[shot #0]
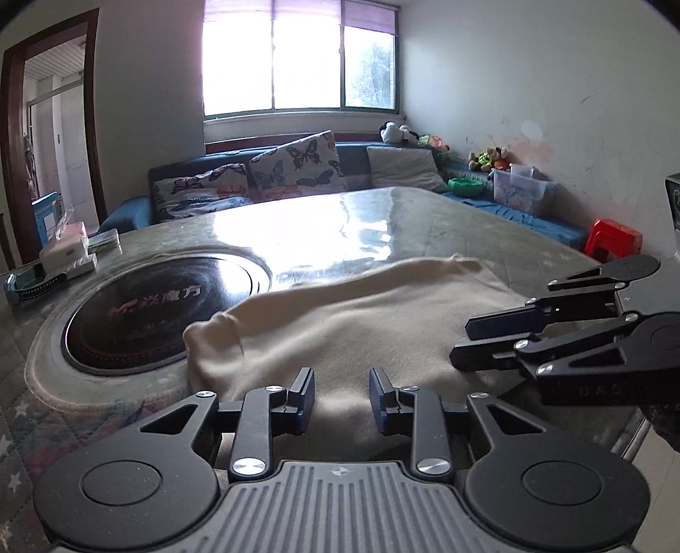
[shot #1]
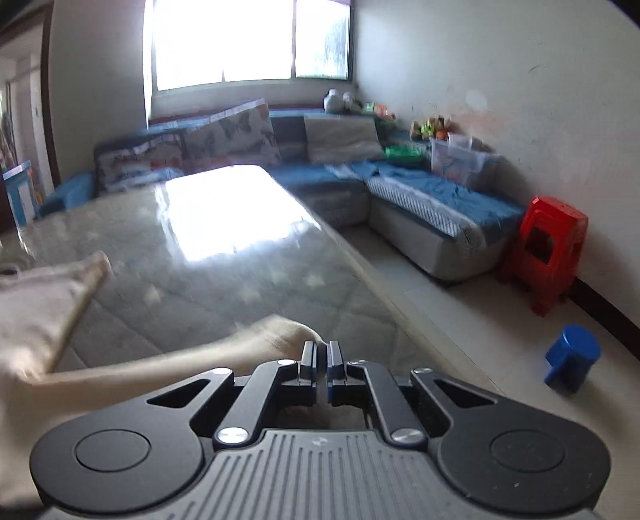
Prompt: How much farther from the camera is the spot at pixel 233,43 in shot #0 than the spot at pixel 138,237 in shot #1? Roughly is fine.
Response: 65 in

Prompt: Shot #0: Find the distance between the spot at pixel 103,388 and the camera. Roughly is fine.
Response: 7 in

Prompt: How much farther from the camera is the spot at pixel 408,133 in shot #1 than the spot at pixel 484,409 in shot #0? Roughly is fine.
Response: 80 in

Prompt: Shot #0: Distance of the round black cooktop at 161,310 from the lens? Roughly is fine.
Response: 11 in

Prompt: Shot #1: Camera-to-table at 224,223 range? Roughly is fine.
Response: 16 in

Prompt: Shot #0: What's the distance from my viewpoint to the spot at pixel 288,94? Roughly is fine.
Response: 99 in

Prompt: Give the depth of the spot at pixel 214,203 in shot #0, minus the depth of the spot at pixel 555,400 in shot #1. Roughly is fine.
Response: 33 in

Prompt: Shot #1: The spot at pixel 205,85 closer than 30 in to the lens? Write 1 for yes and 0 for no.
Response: 0

